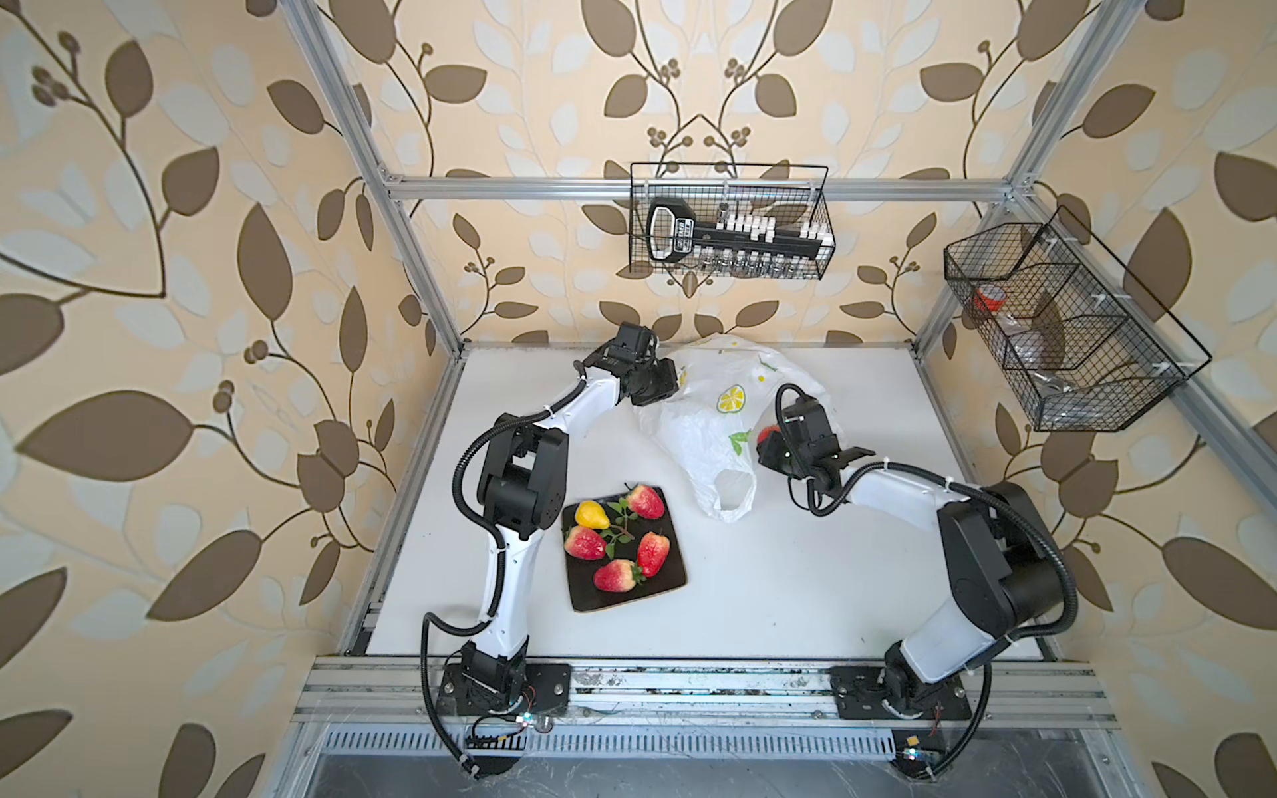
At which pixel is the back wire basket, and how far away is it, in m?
(692, 230), 0.852 m
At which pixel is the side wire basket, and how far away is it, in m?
(1084, 348), 0.739 m
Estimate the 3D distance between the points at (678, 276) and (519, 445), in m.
0.636
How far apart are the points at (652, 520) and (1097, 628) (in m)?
0.722
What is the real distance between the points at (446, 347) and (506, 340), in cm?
14.8
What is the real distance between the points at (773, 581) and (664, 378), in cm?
41.2
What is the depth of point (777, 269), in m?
0.898
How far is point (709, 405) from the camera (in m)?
0.926
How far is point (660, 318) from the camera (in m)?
1.205
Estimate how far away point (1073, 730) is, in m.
0.731
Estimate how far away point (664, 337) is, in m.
1.257
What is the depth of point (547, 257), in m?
1.075
